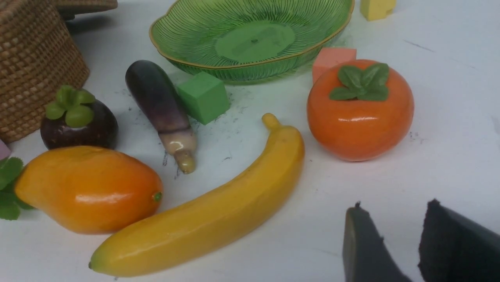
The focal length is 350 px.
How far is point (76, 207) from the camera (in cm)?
23.7
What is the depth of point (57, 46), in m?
0.406
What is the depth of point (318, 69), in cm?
34.8
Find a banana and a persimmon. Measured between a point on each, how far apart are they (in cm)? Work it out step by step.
Banana: pixel (184, 232), depth ≈ 22.4 cm
Persimmon: pixel (360, 100), depth ≈ 26.2 cm
Difference across the image ≈ 15.0 cm
Depth difference = 26.2 - 22.4 = 3.8 cm
Total distance = sqrt(difference across the image^2 + depth difference^2) = sqrt(15.0^2 + 3.8^2) = 15.5 cm
